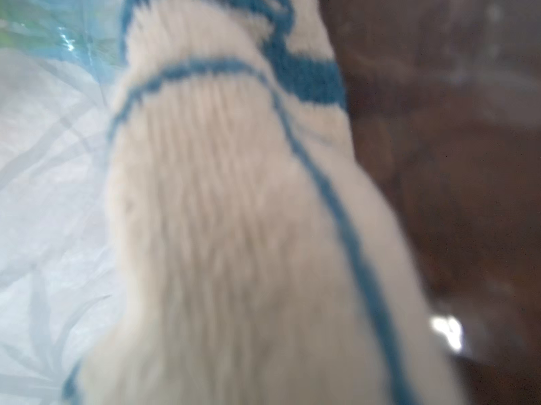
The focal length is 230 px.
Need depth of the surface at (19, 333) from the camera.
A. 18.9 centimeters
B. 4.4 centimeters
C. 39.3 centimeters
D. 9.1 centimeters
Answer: C
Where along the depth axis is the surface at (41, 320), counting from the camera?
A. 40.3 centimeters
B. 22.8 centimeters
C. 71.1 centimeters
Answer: A
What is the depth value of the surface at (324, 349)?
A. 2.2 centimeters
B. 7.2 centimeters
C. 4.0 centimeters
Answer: C
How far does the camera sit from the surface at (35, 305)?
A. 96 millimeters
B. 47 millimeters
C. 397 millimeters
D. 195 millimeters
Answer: C
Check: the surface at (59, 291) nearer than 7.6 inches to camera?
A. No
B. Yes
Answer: A
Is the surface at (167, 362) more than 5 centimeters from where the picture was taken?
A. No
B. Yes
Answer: A
